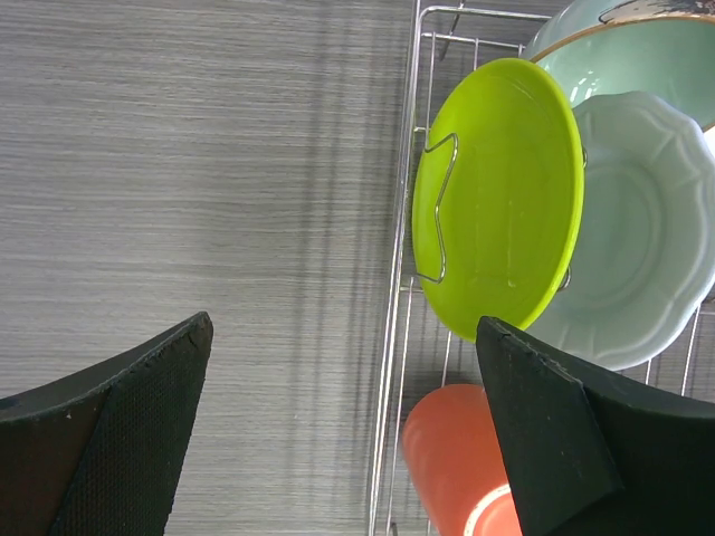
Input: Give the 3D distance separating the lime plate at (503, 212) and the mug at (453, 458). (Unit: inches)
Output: about 5 in
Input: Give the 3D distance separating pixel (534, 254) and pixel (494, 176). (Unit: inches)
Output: about 2 in
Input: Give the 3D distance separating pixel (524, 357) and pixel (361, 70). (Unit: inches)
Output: about 10 in
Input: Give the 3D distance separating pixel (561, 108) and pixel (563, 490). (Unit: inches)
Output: about 6 in
